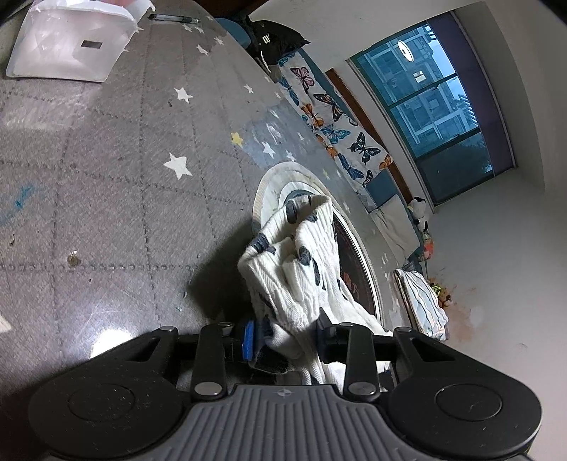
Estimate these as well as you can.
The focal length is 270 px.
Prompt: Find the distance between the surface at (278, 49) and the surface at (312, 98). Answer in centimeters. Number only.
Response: 43.8

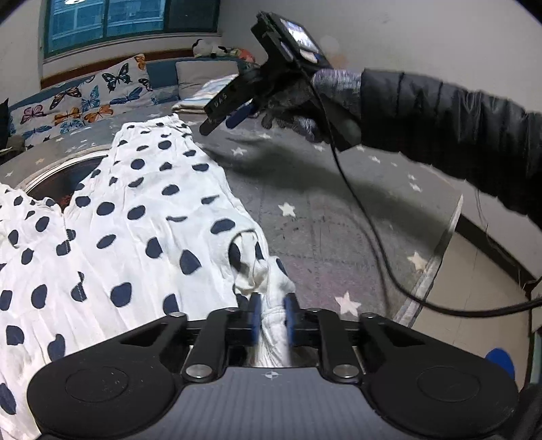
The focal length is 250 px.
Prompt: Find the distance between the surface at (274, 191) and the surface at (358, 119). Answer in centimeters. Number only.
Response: 12.8

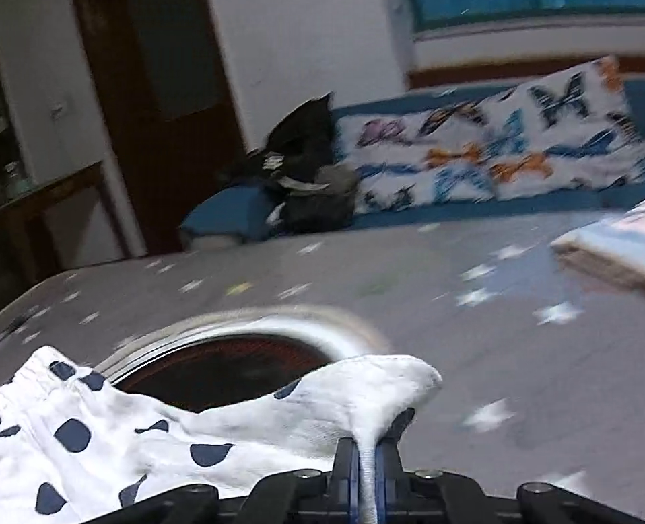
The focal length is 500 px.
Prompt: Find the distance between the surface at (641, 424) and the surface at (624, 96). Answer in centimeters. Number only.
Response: 180.6

